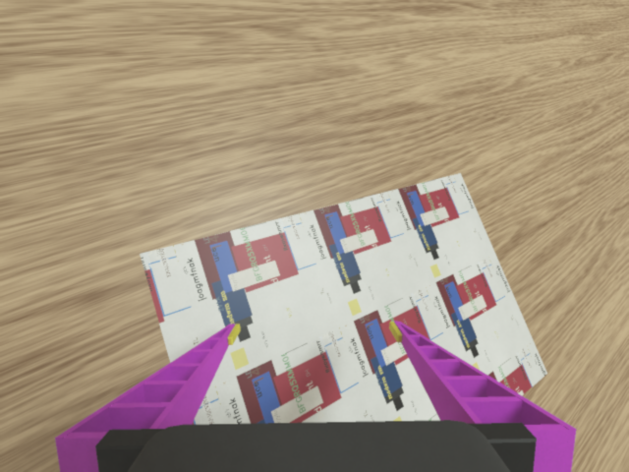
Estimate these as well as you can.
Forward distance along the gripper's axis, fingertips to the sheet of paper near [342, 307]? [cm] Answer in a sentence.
The approach-axis offset between the TCP and the sheet of paper near [342, 307] is 5.8 centimetres.
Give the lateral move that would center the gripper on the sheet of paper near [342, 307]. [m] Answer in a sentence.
The off-center distance of the sheet of paper near [342, 307] from the gripper centerline is 0.021 metres right.
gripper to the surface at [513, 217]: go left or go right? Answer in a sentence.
The lateral correction needed for the surface at [513, 217] is to the right.
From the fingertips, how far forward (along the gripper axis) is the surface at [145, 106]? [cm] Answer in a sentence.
Projected onto the approach axis, the distance from the fingertips to the surface at [145, 106] comes to 6.1 centimetres.
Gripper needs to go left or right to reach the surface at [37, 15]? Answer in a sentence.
The surface at [37, 15] lies to the gripper's left.
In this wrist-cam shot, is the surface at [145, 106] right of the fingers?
No
